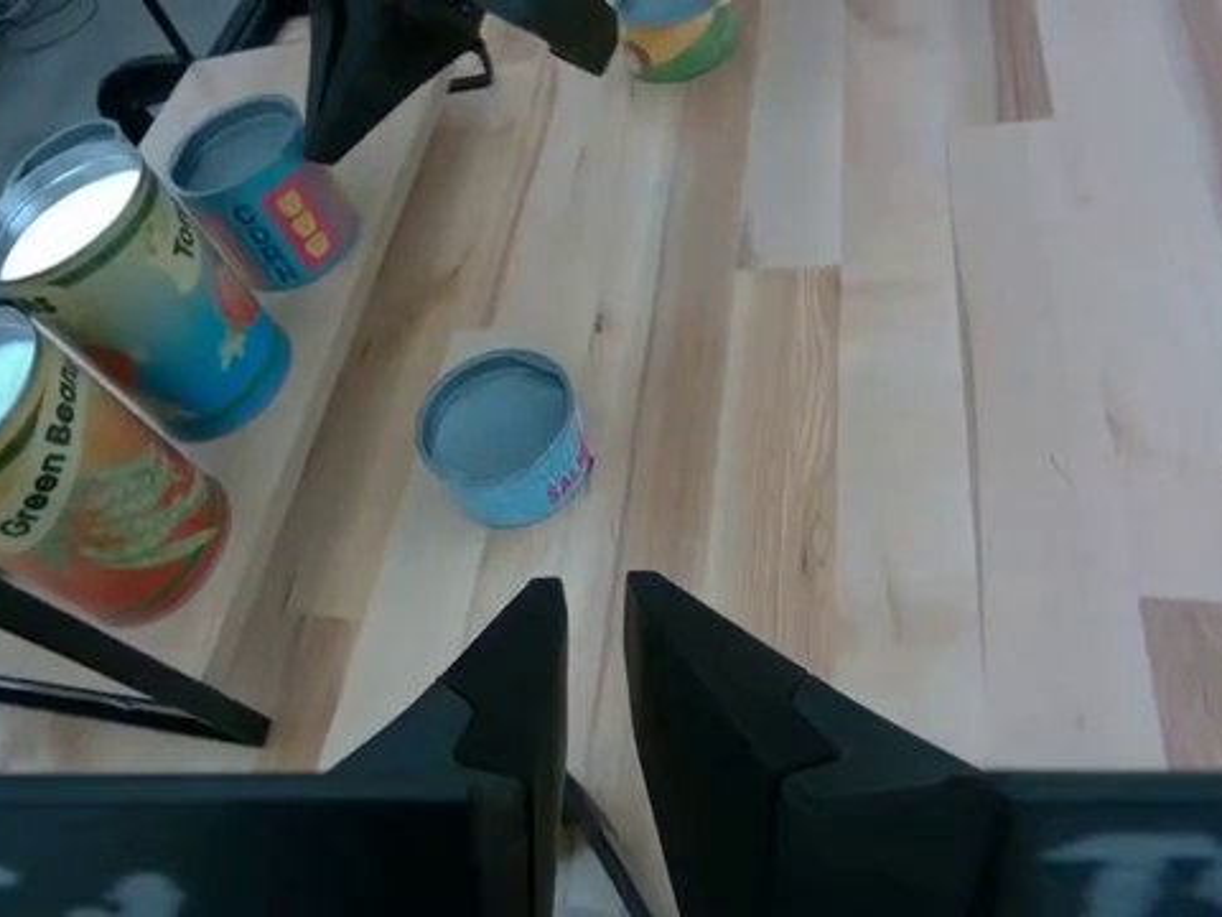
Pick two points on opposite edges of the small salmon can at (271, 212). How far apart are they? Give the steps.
True size ≈ 8.3 cm
Endpoints: (216, 114), (310, 280)
Size in pixels = √((310 - 216)² + (280 - 114)²) = 191 px
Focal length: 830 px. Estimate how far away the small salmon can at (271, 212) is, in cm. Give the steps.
Distance from the camera = focal length · true size / size in pixels = 830 · 8.3 / 191 = 36.1 cm
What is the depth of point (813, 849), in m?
0.054
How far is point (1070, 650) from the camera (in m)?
0.253
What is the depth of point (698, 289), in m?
0.373
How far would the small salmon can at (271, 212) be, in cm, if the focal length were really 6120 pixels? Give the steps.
Distance from the camera = focal length · true size / size in pixels = 6120 · 8.3 / 191 = 265.9 cm
